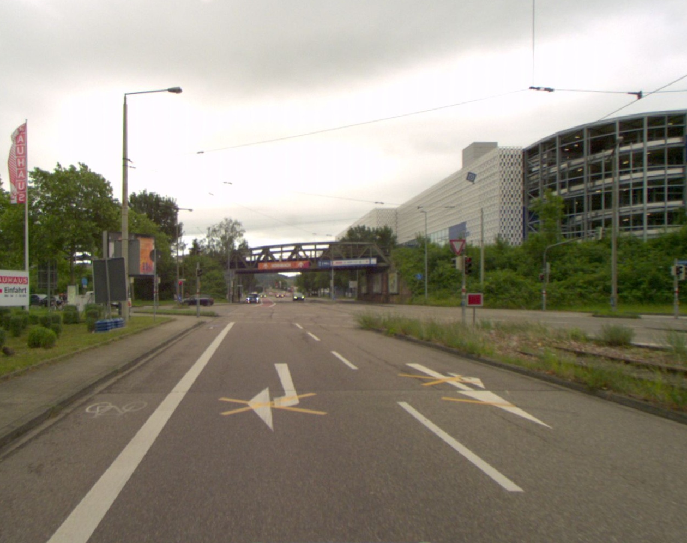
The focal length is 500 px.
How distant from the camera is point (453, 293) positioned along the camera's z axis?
53.8 meters

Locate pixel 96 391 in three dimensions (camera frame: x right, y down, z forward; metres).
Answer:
(-4.16, 2.01, 7.61)

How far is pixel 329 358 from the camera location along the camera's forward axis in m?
12.1

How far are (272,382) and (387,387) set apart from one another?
2017 millimetres

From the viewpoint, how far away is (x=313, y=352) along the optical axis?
13242 millimetres

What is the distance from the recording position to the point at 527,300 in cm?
4907

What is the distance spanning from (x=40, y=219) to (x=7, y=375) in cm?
3980

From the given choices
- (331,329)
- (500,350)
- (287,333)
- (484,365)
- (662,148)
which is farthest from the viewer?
(662,148)

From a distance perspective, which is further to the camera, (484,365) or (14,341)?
(14,341)

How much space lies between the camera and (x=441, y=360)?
12.4 metres

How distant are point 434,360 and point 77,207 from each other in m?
37.9

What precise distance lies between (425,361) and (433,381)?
273 cm

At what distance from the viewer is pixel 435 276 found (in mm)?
59229

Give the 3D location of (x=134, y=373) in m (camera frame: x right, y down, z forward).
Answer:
(-4.41, 2.12, 9.68)

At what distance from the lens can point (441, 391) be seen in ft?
27.7

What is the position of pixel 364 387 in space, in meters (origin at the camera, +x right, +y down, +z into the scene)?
(0.27, 2.01, 8.67)

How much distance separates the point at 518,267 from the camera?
56383 mm

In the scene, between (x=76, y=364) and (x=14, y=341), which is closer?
(x=76, y=364)

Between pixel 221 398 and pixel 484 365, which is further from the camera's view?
pixel 484 365

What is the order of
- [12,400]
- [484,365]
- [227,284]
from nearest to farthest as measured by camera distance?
[12,400], [484,365], [227,284]

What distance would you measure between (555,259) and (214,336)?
4604 cm

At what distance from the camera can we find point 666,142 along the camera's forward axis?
86.1 meters

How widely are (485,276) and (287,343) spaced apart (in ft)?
135
